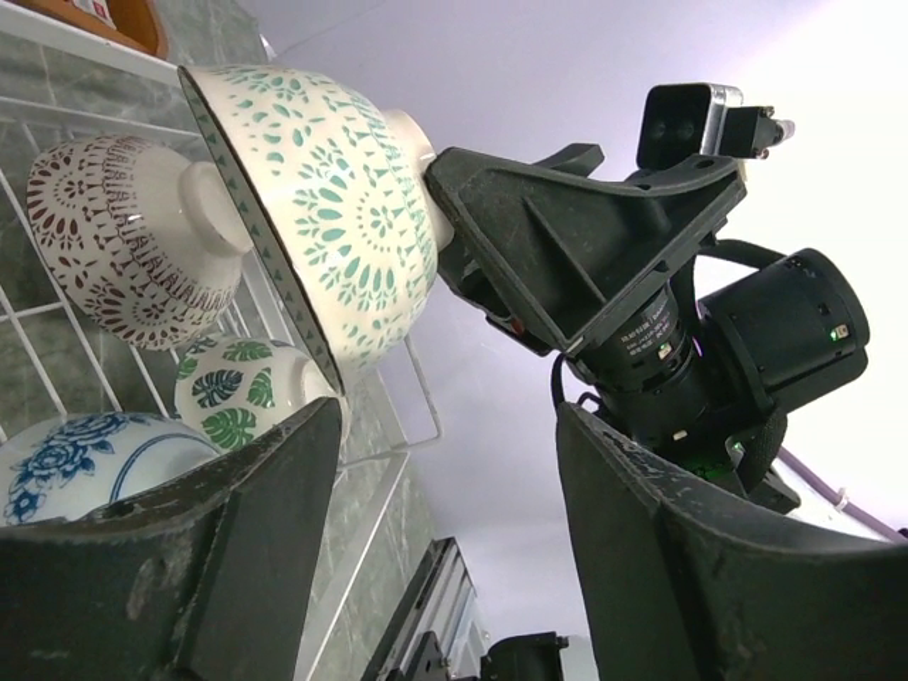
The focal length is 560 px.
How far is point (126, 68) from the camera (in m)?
0.247
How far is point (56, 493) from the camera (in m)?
0.177
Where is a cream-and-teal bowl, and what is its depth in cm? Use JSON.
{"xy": [319, 169], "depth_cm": 14.4}
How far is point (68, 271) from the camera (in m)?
0.241
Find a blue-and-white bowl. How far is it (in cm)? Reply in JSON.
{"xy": [67, 467], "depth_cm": 18.4}
